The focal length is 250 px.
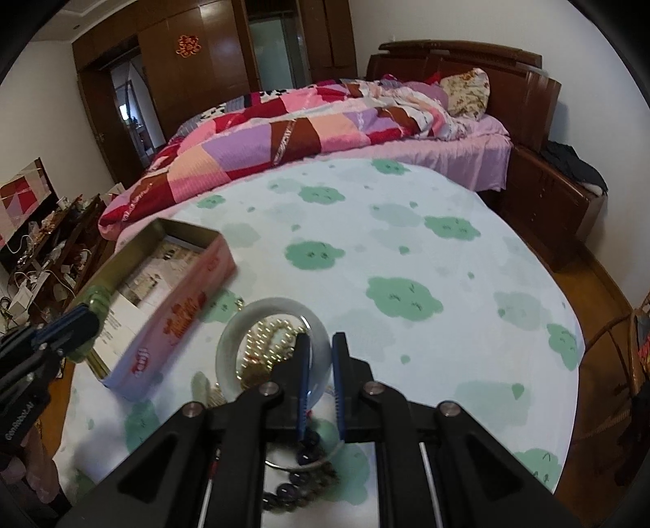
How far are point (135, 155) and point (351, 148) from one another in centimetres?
392.2

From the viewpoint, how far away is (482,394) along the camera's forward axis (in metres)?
0.140

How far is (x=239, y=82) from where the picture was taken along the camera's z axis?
2.372m

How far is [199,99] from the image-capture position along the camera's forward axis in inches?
90.68

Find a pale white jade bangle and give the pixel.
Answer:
(231, 345)

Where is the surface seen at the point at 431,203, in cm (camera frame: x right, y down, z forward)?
(14.3, -8.3, 30.8)

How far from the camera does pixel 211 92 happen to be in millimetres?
2312

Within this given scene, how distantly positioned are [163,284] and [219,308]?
99mm

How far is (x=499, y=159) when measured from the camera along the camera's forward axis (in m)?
0.976

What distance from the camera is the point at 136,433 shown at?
0.133 meters

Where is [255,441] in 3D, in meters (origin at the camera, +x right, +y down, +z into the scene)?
(-0.018, 0.046, 0.051)

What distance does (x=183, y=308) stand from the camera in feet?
0.688

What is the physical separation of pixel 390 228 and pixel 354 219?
1.83 inches

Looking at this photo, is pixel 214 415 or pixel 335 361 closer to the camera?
pixel 214 415

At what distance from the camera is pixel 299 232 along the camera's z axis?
11.90 inches

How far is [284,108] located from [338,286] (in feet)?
3.519

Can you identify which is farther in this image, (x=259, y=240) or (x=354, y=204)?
(x=354, y=204)

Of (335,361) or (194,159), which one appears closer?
(335,361)
